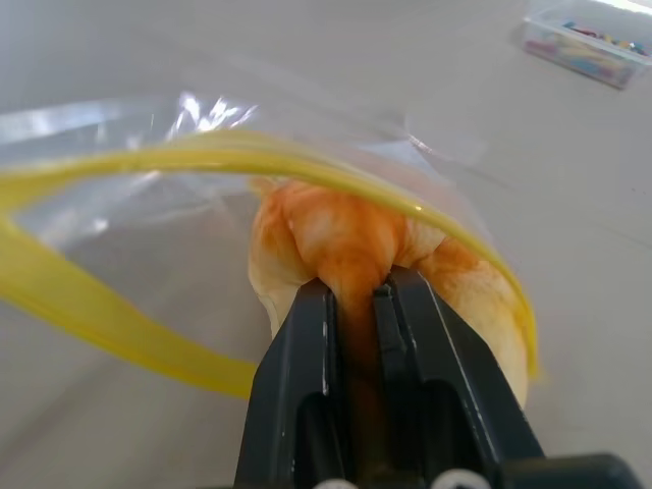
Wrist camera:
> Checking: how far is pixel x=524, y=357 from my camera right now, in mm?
Looks like 101 millimeters.
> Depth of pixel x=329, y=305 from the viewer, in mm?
Somewhere near 75 millimeters.
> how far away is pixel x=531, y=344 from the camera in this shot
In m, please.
Estimated at 0.121 meters.
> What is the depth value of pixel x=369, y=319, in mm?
Maybe 75 millimeters.
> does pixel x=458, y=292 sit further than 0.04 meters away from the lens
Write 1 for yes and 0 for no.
1
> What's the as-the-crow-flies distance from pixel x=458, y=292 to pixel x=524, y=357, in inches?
Looks like 1.0 inches.
